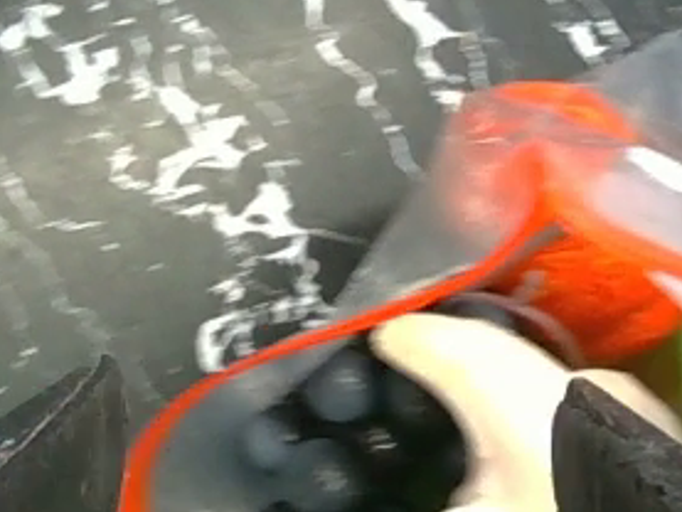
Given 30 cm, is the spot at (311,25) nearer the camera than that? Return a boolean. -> False
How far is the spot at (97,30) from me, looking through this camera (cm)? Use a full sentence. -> Relative to the camera, the spot at (97,30) sits at a depth of 39.5 cm.
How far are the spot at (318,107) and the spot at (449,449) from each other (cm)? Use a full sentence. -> The vector from the spot at (318,107) to the spot at (449,449) has a length of 20.3 cm.
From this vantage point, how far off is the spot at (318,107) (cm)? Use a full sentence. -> Relative to the camera, the spot at (318,107) sits at a depth of 41.5 cm.
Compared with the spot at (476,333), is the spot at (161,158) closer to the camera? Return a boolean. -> False
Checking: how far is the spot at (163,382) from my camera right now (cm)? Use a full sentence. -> Seen from the camera, the spot at (163,382) lies at a depth of 39.5 cm.
